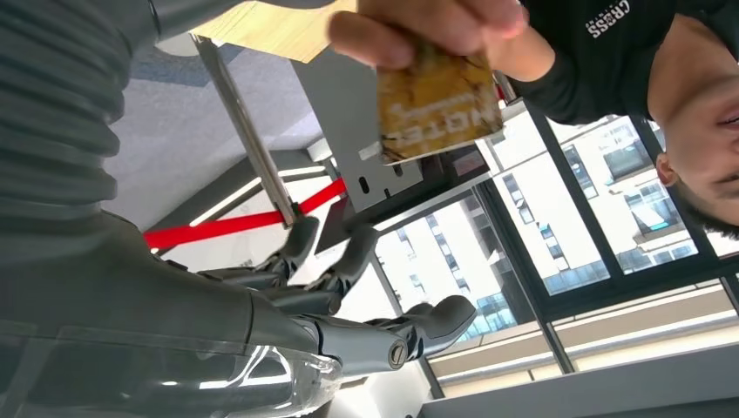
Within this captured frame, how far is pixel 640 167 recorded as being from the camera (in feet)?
9.67

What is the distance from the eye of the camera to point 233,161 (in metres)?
3.16

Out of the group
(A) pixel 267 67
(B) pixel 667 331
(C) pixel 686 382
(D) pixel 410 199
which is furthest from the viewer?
(B) pixel 667 331

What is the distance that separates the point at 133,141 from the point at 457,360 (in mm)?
3490

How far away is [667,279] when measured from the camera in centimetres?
284.3

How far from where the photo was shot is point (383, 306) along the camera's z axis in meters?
3.88

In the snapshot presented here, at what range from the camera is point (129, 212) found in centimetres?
309.4

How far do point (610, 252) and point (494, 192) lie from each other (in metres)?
1.04

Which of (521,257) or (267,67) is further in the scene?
(521,257)

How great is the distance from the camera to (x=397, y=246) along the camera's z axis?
4066 millimetres

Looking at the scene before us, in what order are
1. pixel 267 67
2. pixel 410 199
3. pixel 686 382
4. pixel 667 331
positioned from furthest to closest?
1. pixel 667 331
2. pixel 686 382
3. pixel 267 67
4. pixel 410 199

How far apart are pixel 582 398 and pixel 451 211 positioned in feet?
6.23

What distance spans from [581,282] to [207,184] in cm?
335.0

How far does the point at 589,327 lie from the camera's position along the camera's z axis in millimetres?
3357

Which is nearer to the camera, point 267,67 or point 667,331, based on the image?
point 267,67

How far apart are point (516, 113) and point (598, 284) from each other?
160.7cm

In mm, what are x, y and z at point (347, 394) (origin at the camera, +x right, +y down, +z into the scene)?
(-182, 1509, 3113)

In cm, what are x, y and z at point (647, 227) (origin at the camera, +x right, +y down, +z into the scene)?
(220.2, 11.1, 293.9)

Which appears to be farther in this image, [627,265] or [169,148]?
[627,265]

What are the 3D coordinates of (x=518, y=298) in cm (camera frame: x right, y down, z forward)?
(142.6, 81.0, 358.6)

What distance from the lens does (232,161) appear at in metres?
3.15

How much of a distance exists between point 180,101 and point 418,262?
275.2 centimetres

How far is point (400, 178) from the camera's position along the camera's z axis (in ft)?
3.16
